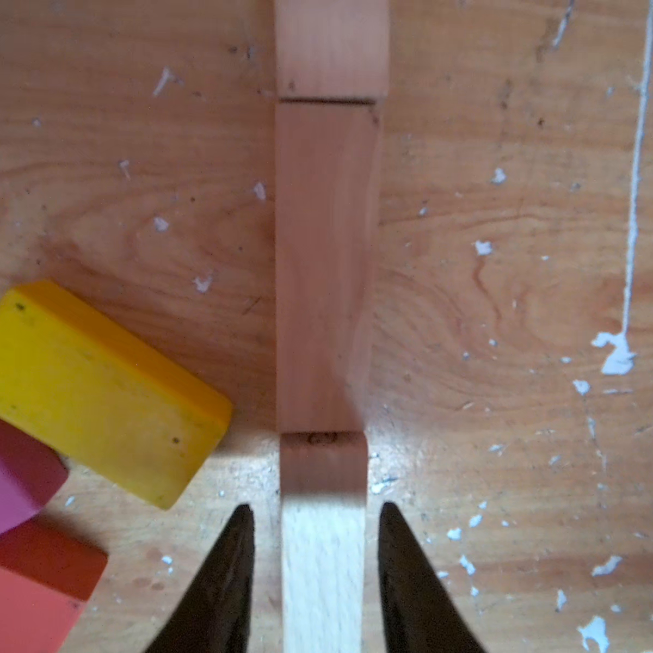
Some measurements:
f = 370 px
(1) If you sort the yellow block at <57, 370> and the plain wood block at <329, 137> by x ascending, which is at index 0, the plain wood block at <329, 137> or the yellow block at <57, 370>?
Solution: the yellow block
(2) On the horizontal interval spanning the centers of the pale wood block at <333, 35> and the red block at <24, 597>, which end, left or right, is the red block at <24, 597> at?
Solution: left
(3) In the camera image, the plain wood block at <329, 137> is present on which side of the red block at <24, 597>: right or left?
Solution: right
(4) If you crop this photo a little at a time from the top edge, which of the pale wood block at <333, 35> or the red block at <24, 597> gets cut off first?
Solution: the pale wood block
